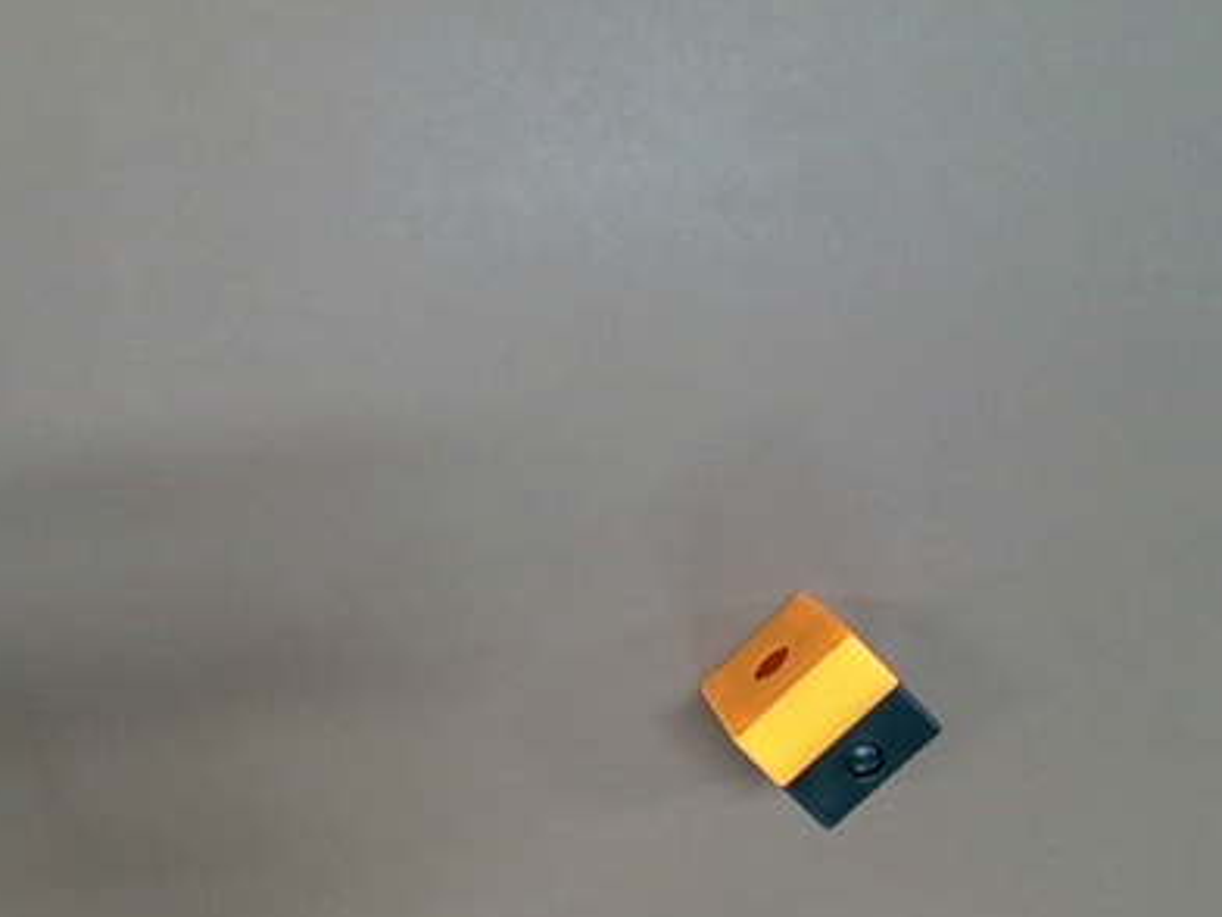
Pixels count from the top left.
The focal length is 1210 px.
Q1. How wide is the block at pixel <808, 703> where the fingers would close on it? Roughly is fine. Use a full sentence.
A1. To fit around the block at pixel <808, 703>, the fingers should spread 4 inches.

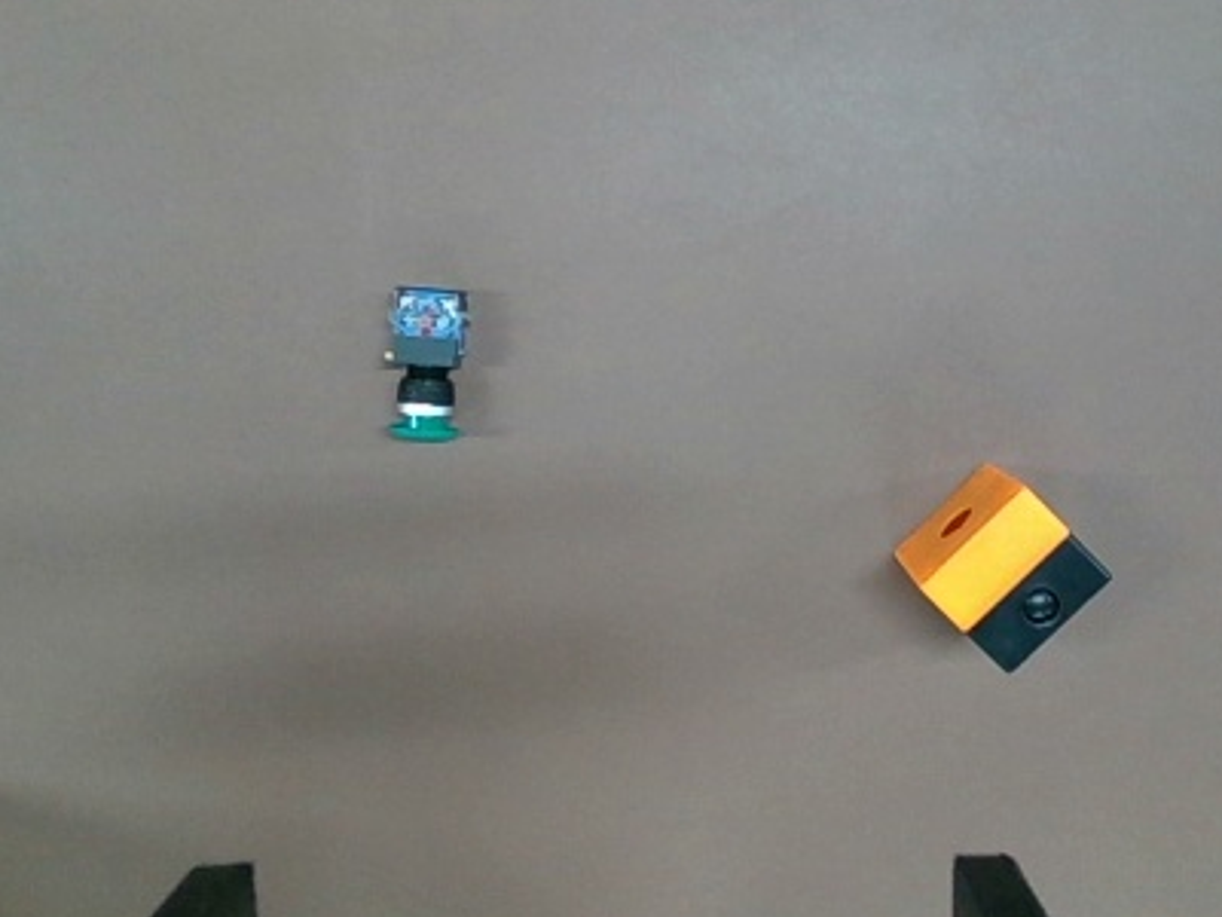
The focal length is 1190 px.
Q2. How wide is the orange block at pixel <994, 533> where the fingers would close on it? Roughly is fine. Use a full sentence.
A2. To fit around the orange block at pixel <994, 533>, the fingers should spread 3 inches.

